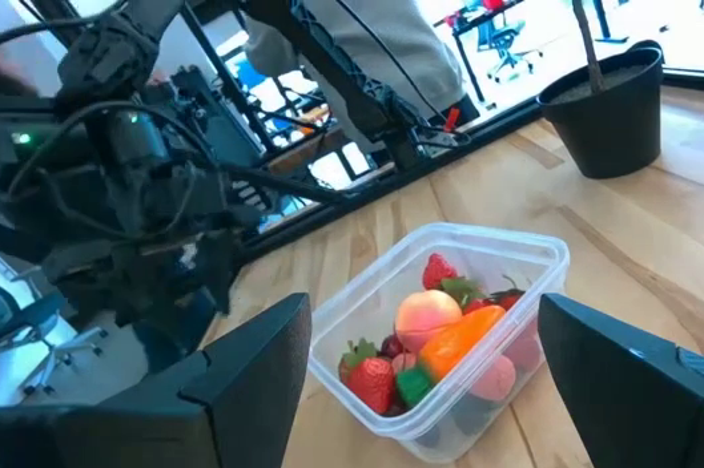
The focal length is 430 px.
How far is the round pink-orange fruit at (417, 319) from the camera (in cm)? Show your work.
Physical size ≈ 4.7 cm
Edges: (398, 335), (448, 295)
Size in the image = √((448 - 398)² + (335 - 295)²) = 64 px
Distance = focal length · physical size / size in the image = 430 · 4.7 / 64 = 31.6 cm
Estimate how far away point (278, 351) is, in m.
0.080
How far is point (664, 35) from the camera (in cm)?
391.7
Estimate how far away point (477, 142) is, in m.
0.744
